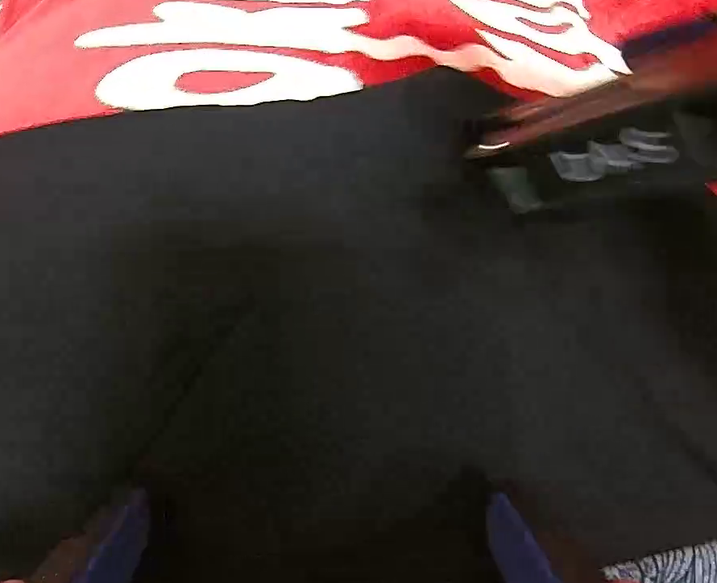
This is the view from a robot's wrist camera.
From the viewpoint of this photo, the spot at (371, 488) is 0.112 meters away.
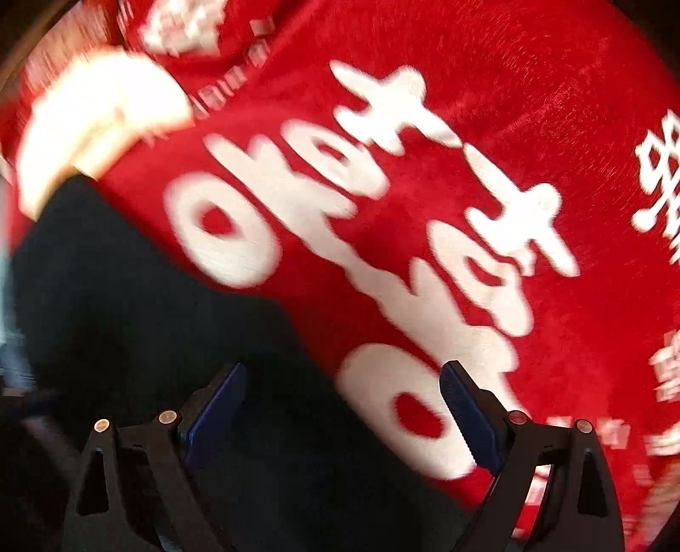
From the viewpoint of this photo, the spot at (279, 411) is 0.106 meters away.
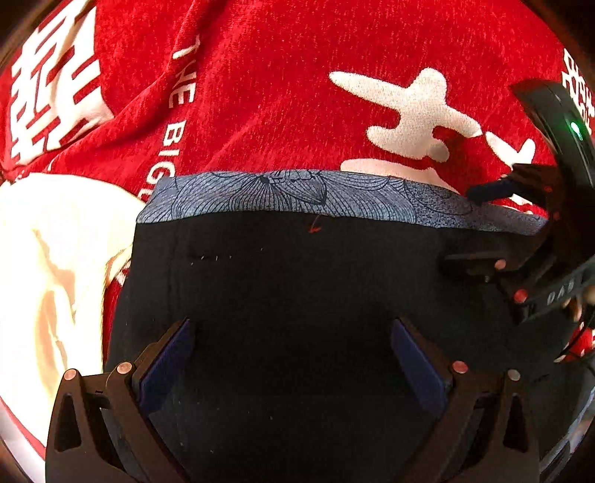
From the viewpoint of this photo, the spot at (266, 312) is 0.115 meters away.
